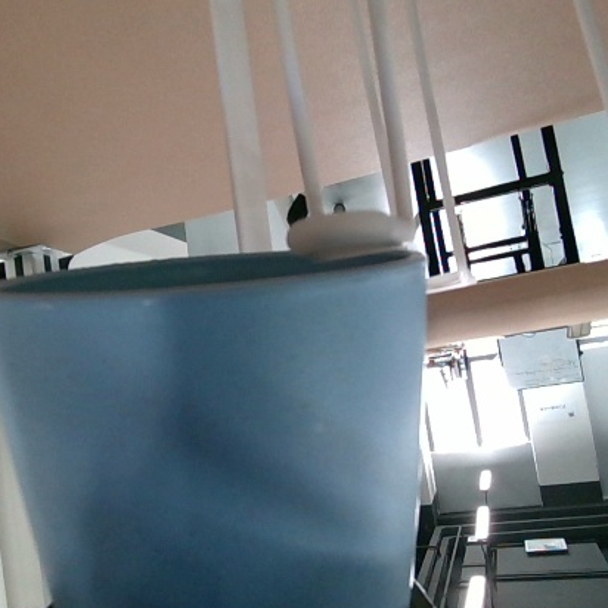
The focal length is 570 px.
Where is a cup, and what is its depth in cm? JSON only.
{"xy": [211, 475], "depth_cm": 8.0}
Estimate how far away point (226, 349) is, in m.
0.073
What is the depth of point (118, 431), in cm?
7.7
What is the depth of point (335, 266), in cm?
10.8
